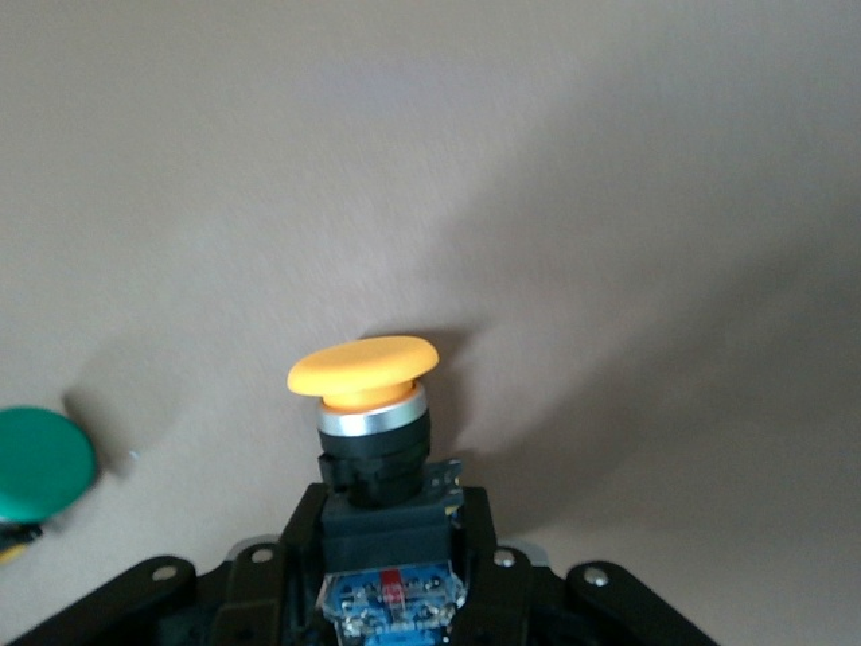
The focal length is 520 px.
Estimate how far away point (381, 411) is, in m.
0.132
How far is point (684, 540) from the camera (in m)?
0.151
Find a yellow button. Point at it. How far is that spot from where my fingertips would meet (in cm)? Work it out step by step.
Where the fingertips would meet: pixel (399, 514), depth ≈ 16.4 cm
Yellow button: pixel (363, 376), depth ≈ 13.0 cm
Ahead = object depth − fingertip depth = 13.0 − 16.4 = -3.4 cm
Right of the fingertips ≈ -0.7 cm
Down from the fingertips ≈ -4.7 cm
Total distance = √(ahead² + right² + down²) = √((-3.4)² + (-0.7)² + (-4.7)²) = 5.8 cm
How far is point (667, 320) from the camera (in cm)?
14.5
